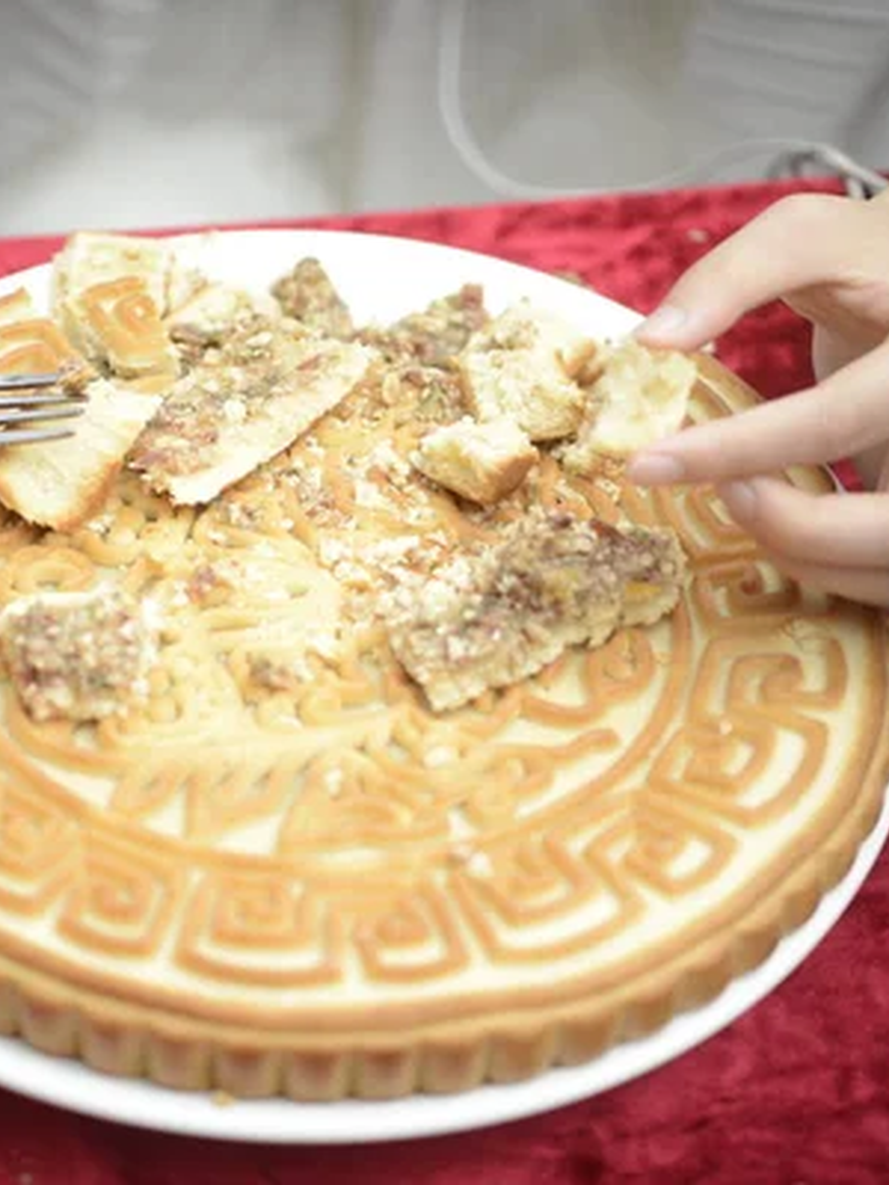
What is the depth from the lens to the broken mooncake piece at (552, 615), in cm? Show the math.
Opposite edges: (394, 659), (674, 536)
Real span across the view ≈ 7.3 cm
Span in the image = sqrt((674 - 394)^2 + (659 - 536)^2) = 306 px
Focal length ≈ 1820 px
Distance = focal length * real span / span in the image = 1820 * 7.3 / 306 = 43.4 cm
